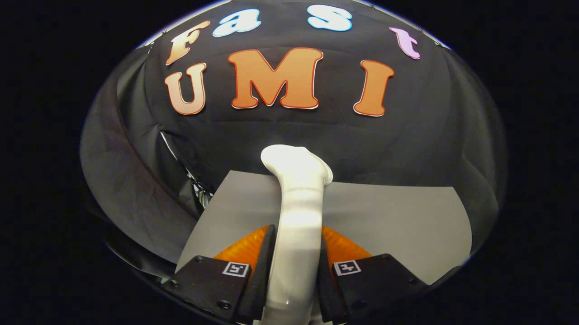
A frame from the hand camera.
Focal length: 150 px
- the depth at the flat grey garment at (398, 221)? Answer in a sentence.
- The flat grey garment at (398, 221) appears at a camera distance of 16.8 centimeters.
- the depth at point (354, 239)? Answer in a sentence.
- Point (354, 239) appears at a camera distance of 15.4 centimeters.
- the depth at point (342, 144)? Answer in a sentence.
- Point (342, 144) appears at a camera distance of 68.3 centimeters.
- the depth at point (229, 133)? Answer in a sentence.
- Point (229, 133) appears at a camera distance of 66.9 centimeters.
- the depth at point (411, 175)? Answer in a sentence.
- Point (411, 175) appears at a camera distance of 73.3 centimeters.
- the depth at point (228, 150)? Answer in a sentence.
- Point (228, 150) appears at a camera distance of 74.1 centimeters.
